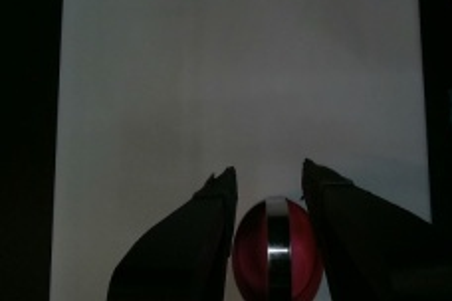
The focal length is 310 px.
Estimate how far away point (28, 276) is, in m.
0.21
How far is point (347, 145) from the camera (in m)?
0.21
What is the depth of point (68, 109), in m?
0.22
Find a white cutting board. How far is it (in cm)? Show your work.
Location: (260, 34)
Endpoints: (58, 137), (425, 137)
Size in the image = 425 − 58 = 367 px
Actual size ≈ 25.1 cm
Distance from the camera = focal length × actual size / size in the image = 310 × 25.1 / 367 = 21.2 cm
